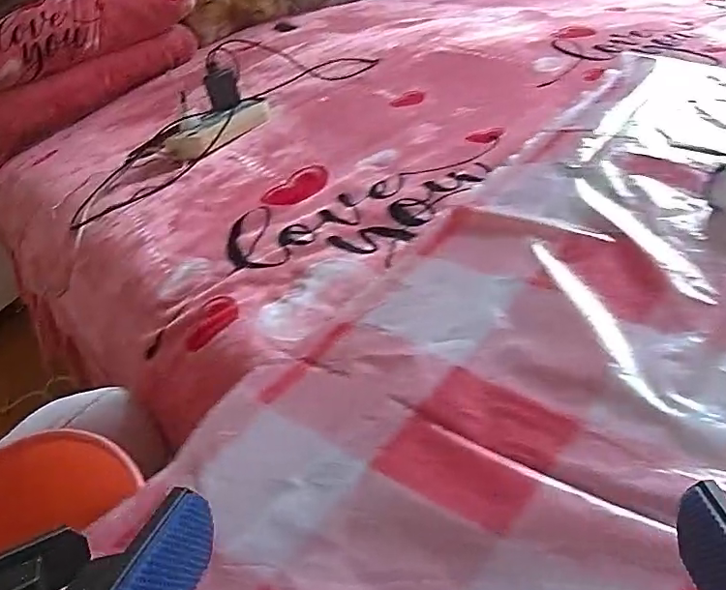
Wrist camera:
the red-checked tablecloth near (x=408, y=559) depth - 17 cm.
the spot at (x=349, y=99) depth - 90 cm.
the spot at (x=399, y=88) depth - 88 cm.
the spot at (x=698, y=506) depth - 9 cm.
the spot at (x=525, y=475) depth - 19 cm.
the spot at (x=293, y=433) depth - 23 cm.
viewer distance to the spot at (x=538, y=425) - 20 cm.
